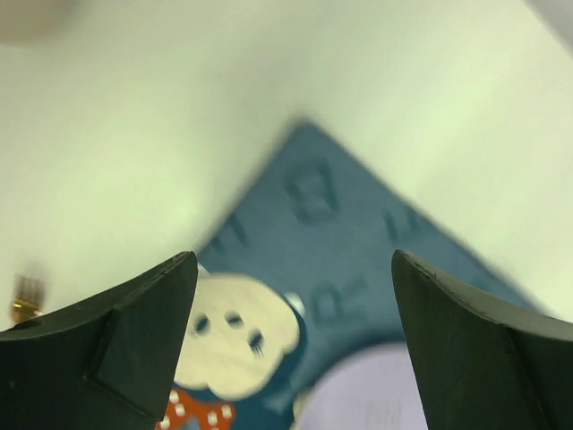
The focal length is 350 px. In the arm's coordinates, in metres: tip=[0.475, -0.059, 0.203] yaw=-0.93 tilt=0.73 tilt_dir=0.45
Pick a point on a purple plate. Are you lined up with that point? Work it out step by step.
Purple plate: at (369, 391)
Going straight down, the gripper lands at: (263, 207)
Offset right in the picture ≈ 0.109 m
Offset up in the picture ≈ -0.201 m
Picture right, in the arm's axes = (cos(yaw), sin(yaw)) = (cos(-0.93), sin(-0.93)) = (0.598, -0.802)
Picture up, in the arm's axes = (-sin(yaw), cos(yaw)) = (0.802, 0.598)
Move = offset right × picture right + offset up × picture up = 0.109 × (0.598, -0.802) + (-0.201) × (0.802, 0.598) = (-0.096, -0.208) m
Target = tip + move = (0.475, -0.059) + (-0.096, -0.208) = (0.379, -0.267) m
Distance to move = √((-0.096)² + (-0.208)²) = 0.229 m
Lined up (within 0.02 m)? 0.229 ≥ 0.02, so no
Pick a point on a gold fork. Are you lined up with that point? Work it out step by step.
Gold fork: at (27, 305)
Going straight down, the gripper lands at: (263, 207)
Offset right in the picture ≈ -0.218 m
Offset up in the picture ≈ -0.087 m
Picture right, in the arm's axes = (cos(yaw), sin(yaw)) = (cos(-0.93), sin(-0.93)) = (0.598, -0.802)
Picture up, in the arm's axes = (-sin(yaw), cos(yaw)) = (0.802, 0.598)
Move = offset right × picture right + offset up × picture up = -0.218 × (0.598, -0.802) + (-0.087) × (0.802, 0.598) = (-0.200, 0.123) m
Target = tip + move = (0.475, -0.059) + (-0.200, 0.123) = (0.275, 0.064) m
Distance to move = √((-0.200)² + 0.123²) = 0.235 m
Lined up (within 0.02 m)? 0.235 ≥ 0.02, so no
